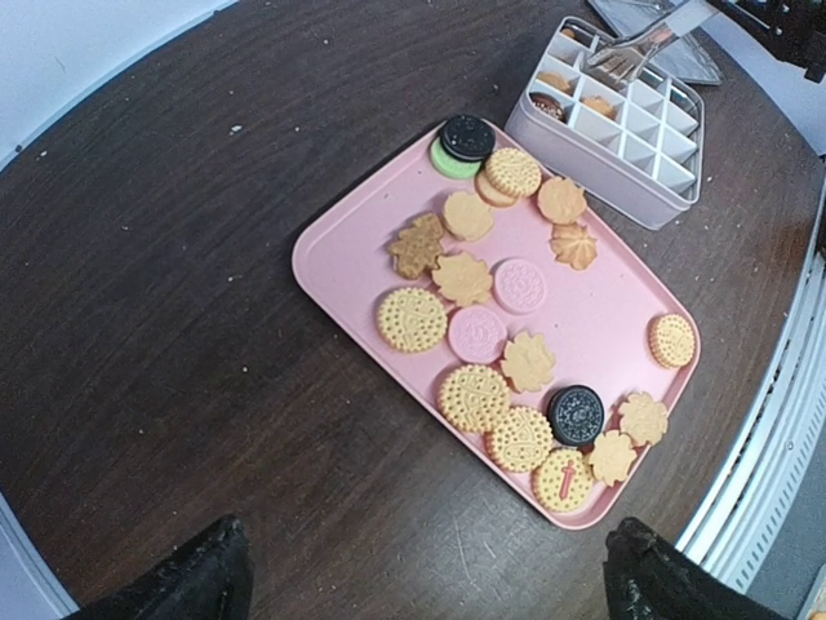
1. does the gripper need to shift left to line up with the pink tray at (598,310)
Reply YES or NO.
NO
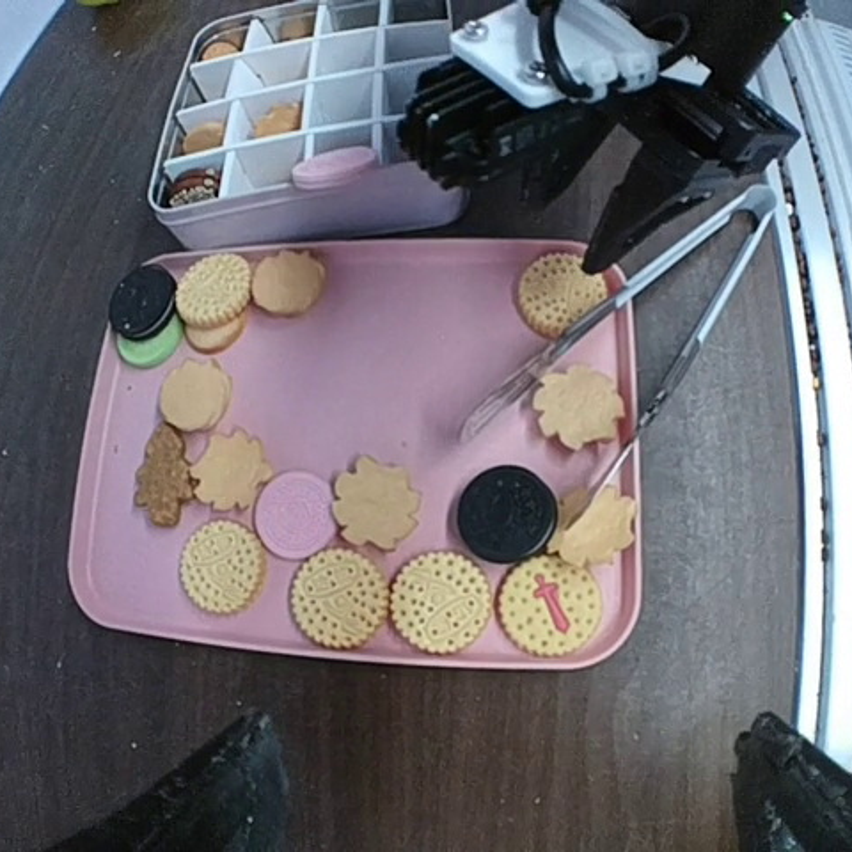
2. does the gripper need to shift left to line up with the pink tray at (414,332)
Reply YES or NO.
YES
